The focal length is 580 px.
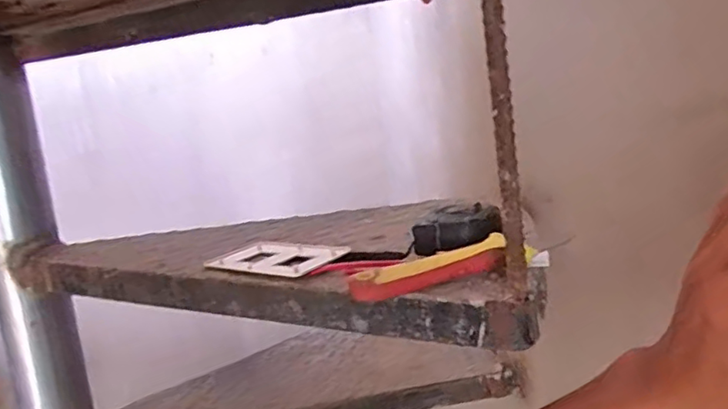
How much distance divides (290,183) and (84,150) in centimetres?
46.7

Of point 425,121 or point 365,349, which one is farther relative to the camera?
point 425,121

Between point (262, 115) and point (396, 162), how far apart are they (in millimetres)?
319

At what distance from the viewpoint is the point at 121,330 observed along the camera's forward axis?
1333mm

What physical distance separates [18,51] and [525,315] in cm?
52.1

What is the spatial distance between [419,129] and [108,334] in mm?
841

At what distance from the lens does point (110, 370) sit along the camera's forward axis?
4.369 ft

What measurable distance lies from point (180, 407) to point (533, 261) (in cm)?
51.1

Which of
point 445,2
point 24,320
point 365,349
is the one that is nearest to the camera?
point 24,320

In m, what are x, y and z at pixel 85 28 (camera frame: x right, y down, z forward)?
(-0.257, -0.162, 0.536)

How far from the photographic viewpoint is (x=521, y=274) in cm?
36.4

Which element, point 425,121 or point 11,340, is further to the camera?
point 425,121

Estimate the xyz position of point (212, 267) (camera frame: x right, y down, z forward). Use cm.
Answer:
(-13.1, 5.5, 50.3)

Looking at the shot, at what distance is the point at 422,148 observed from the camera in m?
1.272

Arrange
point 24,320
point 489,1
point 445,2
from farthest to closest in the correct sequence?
1. point 445,2
2. point 24,320
3. point 489,1

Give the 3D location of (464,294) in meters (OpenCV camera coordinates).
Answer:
(0.067, 0.060, 0.388)

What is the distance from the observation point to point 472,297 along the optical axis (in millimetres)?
384

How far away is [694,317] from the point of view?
286 mm

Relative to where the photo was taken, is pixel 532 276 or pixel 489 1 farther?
pixel 532 276

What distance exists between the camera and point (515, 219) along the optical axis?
353mm

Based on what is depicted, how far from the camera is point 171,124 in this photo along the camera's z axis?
51.31 inches

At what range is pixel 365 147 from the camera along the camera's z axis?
1308 mm

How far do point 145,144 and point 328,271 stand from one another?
0.983 m
